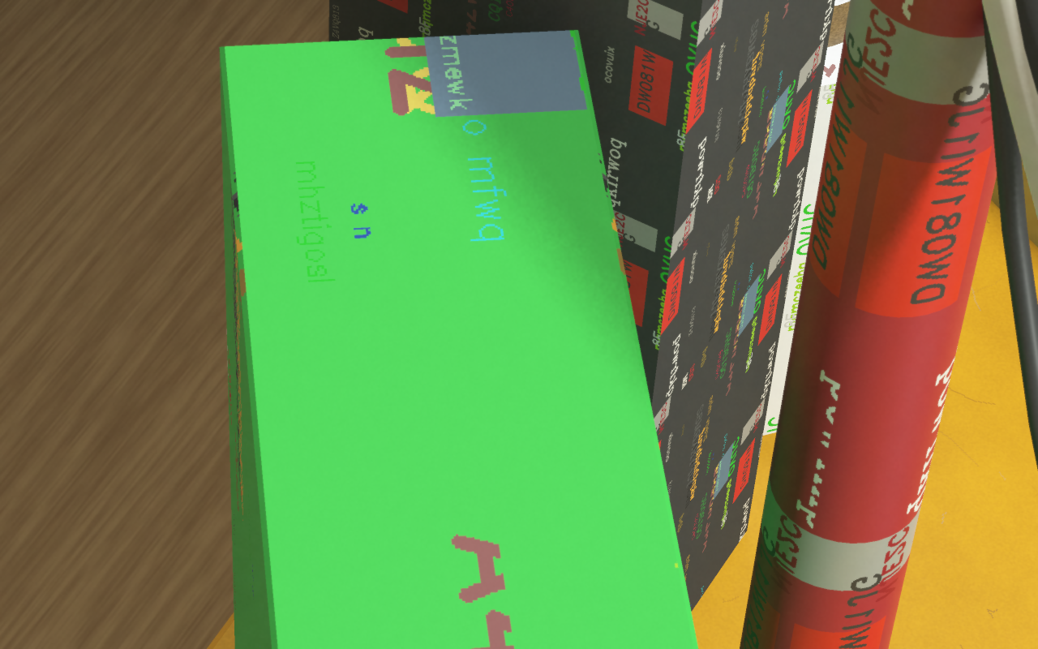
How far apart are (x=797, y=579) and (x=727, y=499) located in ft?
0.52

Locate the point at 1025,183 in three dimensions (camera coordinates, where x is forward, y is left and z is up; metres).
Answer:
(0.759, -0.119, 0.033)

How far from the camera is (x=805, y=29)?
578 mm

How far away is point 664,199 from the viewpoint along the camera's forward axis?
0.55 metres

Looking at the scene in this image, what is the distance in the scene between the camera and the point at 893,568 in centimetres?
51.5

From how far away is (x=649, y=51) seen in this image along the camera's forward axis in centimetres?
53.0

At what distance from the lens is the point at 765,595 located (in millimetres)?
526

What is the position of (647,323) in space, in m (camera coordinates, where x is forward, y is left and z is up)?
(0.576, -0.023, 0.000)

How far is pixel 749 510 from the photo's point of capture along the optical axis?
698 millimetres

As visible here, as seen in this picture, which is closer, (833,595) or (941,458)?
(833,595)

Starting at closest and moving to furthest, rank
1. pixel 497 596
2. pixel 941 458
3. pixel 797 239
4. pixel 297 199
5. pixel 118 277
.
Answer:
pixel 497 596 < pixel 297 199 < pixel 797 239 < pixel 941 458 < pixel 118 277

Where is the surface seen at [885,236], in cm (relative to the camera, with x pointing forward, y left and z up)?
(45.4, -5.2, 1.2)

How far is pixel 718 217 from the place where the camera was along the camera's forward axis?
0.58 metres

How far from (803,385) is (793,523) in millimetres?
30

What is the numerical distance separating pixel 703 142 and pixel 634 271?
31mm

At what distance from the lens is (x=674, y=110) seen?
53.6cm

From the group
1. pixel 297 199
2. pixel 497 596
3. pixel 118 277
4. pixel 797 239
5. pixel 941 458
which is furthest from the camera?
pixel 118 277

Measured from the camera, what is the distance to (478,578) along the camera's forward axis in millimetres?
450

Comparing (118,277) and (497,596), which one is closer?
(497,596)

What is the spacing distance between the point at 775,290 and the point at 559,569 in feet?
0.64

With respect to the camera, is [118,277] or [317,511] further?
[118,277]

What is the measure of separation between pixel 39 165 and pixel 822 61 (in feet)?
4.68

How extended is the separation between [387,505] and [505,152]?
0.241 feet
